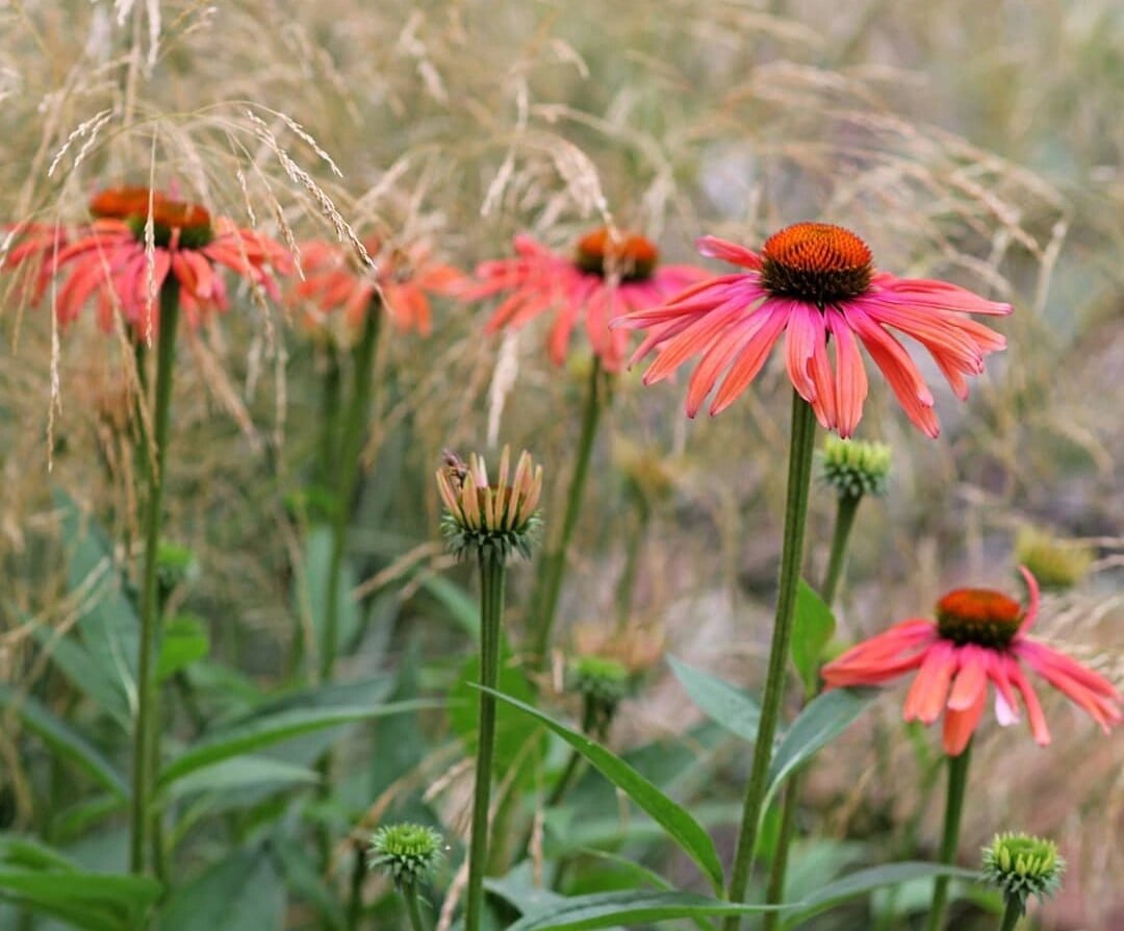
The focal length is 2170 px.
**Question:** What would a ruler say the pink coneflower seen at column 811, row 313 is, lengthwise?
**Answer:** 95 millimetres

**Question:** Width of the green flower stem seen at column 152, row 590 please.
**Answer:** 4 millimetres

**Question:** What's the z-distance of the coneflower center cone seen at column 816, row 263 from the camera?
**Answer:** 551 millimetres

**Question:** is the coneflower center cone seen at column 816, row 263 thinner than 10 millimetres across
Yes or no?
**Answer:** no

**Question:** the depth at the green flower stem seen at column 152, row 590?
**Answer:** 649 millimetres

